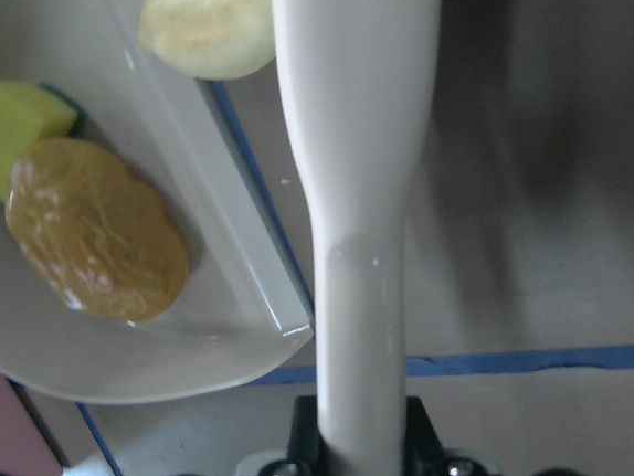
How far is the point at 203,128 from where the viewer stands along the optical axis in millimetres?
225

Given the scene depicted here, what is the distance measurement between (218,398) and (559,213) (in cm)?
22.0

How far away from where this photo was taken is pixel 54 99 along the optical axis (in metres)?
0.249

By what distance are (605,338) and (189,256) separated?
0.624 ft

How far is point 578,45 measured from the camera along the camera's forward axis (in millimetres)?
149

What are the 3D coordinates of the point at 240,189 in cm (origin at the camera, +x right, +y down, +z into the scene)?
(-3.4, -2.2, 23.0)

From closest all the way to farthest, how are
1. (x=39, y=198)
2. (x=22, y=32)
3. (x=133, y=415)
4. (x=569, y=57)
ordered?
(x=569, y=57) < (x=39, y=198) < (x=22, y=32) < (x=133, y=415)

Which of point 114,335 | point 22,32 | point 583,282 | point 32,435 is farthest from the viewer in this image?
point 32,435

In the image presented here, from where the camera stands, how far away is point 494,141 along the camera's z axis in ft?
0.567

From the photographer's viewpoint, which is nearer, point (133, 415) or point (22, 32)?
point (22, 32)

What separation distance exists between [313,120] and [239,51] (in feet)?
0.227

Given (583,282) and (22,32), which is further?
(22,32)

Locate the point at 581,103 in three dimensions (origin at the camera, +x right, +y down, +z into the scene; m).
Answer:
(0.081, -0.041, 0.156)

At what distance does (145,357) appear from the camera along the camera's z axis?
29.0 centimetres

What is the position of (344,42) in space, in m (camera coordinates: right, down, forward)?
(0.006, -0.043, 0.112)

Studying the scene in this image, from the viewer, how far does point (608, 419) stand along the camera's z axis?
0.640 ft

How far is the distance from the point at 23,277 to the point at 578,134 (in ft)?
0.913

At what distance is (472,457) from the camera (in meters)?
0.116

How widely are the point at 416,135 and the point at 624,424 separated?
0.152 metres

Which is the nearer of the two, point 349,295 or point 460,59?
point 349,295

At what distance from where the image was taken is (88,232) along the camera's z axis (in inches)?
8.78

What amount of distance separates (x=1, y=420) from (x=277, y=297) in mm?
310

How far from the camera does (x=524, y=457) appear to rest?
0.724ft
